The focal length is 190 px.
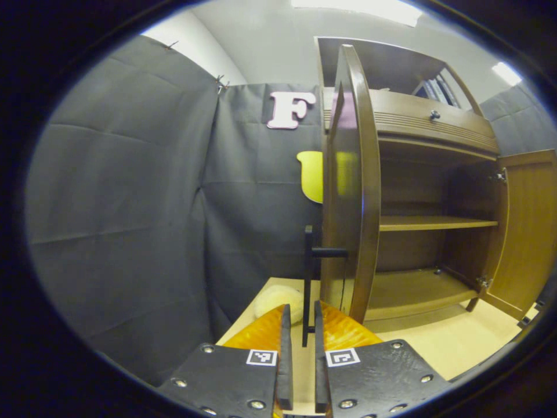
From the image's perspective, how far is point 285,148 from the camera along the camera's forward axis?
985 millimetres

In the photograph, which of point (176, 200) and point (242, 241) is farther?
point (242, 241)

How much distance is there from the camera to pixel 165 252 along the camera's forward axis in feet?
2.025

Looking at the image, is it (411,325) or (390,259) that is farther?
(390,259)

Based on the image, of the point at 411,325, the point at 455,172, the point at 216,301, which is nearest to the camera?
the point at 411,325

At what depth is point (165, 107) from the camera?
0.612 metres

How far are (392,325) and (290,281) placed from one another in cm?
61.0

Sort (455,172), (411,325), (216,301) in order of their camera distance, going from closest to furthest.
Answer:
(411,325) < (455,172) < (216,301)

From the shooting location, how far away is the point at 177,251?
67.5cm

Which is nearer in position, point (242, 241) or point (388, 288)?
point (388, 288)

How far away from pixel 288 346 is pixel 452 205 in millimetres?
872

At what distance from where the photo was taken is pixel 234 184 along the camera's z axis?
3.114ft

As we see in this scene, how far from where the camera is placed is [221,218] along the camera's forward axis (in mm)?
926

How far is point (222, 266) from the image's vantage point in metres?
0.900

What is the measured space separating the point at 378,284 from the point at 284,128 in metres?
1.014

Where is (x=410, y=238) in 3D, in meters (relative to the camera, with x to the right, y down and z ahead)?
(0.549, 0.143, 0.626)

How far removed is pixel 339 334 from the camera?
0.076m

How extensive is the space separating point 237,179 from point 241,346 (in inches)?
37.05

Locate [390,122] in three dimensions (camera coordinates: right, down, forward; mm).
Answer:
(255, -233, 331)

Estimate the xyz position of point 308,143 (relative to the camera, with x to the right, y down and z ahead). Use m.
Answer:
(0.161, -0.419, 0.978)

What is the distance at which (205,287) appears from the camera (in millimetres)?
780

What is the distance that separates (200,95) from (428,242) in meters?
1.483

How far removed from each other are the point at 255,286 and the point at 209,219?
1.547 ft
